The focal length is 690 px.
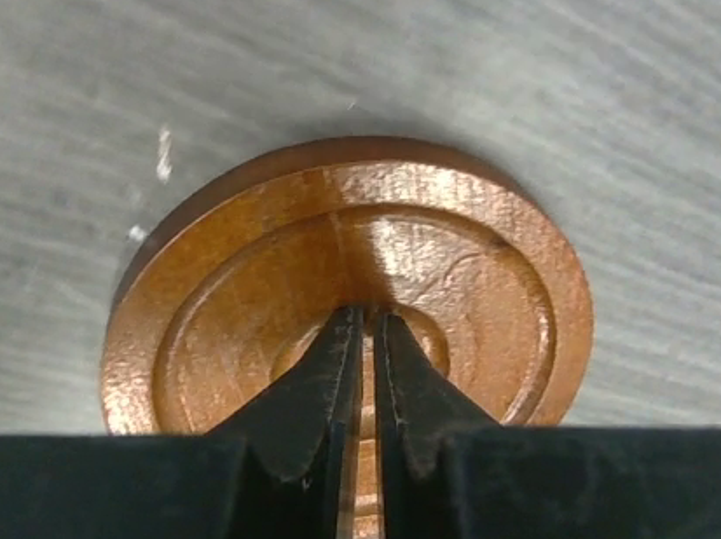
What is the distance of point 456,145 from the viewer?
5.38 inches

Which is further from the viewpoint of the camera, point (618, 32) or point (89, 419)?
point (89, 419)

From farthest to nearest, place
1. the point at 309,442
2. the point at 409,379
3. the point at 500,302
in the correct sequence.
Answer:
the point at 500,302 > the point at 409,379 > the point at 309,442

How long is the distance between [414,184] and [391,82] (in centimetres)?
2.0

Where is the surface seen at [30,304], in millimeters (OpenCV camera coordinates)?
(-66, 7, 138)

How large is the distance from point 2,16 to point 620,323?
149 mm

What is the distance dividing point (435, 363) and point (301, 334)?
3.2cm

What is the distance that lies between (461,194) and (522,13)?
0.117 ft

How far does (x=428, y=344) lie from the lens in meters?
0.15

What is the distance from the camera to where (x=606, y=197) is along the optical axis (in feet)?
0.49

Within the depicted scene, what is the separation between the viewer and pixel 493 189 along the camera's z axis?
134 millimetres

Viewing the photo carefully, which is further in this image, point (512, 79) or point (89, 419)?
point (89, 419)

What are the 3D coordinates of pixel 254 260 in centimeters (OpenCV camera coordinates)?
(-2.1, -0.2, 13.4)

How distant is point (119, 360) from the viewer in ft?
0.46

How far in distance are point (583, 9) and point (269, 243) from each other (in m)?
0.07

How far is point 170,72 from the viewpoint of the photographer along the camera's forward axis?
11.9 centimetres

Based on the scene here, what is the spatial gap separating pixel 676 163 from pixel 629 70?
27 mm

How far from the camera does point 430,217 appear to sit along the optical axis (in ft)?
0.45

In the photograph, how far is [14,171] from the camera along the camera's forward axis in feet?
0.41

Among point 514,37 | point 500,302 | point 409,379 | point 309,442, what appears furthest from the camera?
point 500,302

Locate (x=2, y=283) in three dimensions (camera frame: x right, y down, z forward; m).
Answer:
(-0.070, 0.003, 0.135)

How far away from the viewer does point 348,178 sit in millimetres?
128

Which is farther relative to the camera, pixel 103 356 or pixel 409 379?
pixel 103 356
